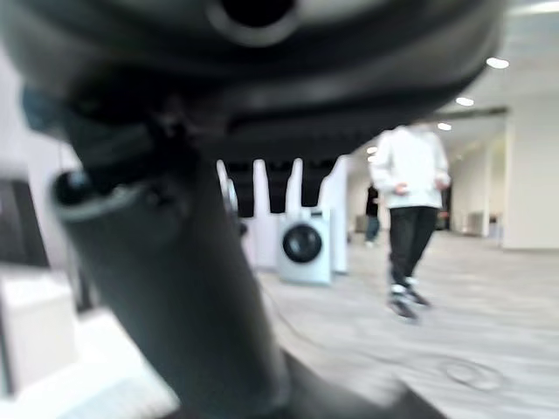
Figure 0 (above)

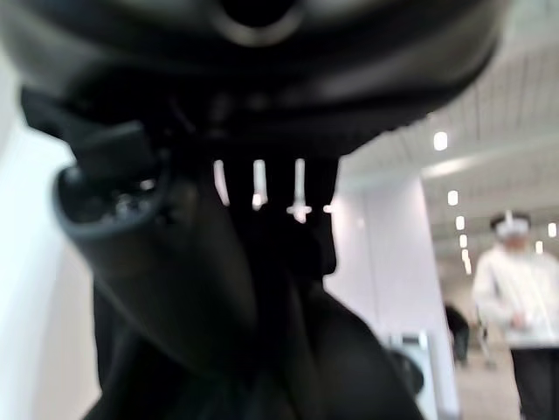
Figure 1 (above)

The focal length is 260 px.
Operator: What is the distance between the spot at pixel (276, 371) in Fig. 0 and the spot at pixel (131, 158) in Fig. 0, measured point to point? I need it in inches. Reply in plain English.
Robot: About 3.0 in apart.
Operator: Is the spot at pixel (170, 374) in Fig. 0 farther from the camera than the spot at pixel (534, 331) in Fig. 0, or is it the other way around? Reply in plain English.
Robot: Farther: the spot at pixel (534, 331) in Fig. 0
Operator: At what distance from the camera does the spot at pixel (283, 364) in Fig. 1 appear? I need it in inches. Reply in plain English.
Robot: Somewhere near 2.7 in.
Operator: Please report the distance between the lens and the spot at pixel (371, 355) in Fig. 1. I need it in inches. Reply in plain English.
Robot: 2.9 in from the camera.
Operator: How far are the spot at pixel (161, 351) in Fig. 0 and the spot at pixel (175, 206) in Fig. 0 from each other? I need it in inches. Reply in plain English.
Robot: Just about 1.9 in.
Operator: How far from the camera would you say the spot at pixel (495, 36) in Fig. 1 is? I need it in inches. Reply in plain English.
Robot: About 2.0 in from the camera.
